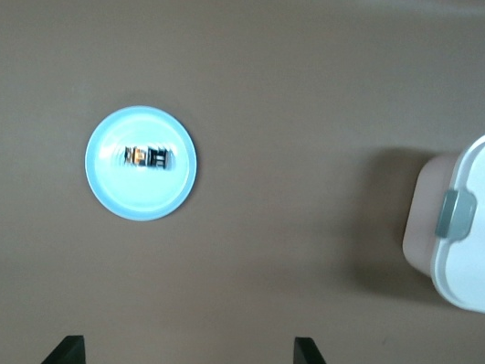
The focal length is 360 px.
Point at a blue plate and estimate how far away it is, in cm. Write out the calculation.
Location: (137, 193)
Edges: (140, 106), (140, 219)
Apparent size = 219 - 106 = 113 px
True size: about 18.7 cm
Distance from the camera = focal length * true size / apparent size = 360 * 18.7 / 113 = 59.6 cm
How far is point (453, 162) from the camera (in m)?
0.483
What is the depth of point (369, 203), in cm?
60.3
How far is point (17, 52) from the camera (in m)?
0.584
